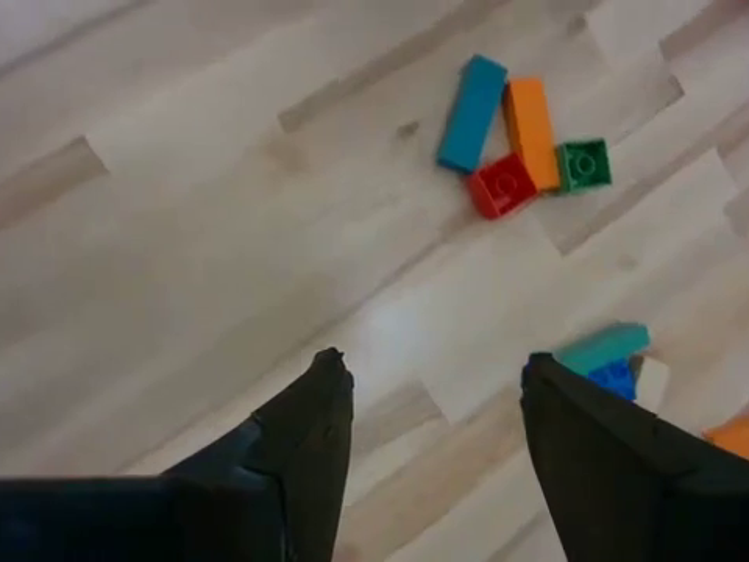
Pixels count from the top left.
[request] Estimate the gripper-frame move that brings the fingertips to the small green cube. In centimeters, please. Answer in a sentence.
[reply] It's 11.5 cm to the right, 1.8 cm up and 24.5 cm forward.
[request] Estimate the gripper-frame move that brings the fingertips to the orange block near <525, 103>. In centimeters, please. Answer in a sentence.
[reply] It's 7.4 cm to the right, 5.5 cm up and 24.9 cm forward.
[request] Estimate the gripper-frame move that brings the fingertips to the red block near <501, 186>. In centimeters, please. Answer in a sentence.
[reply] It's 5.8 cm to the right, 0.5 cm up and 22.7 cm forward.
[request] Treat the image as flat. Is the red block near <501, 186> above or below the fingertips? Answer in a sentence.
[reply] In the image, the red block near <501, 186> is above the fingertips.
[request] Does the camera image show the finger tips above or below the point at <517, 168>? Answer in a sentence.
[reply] In the camera image, the finger tips are below the point at <517, 168>.
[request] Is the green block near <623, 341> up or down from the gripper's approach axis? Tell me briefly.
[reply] Shift down.
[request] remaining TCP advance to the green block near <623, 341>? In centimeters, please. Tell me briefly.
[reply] 20.2 cm.
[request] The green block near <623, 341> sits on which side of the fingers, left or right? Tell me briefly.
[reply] Right for the green block near <623, 341>.
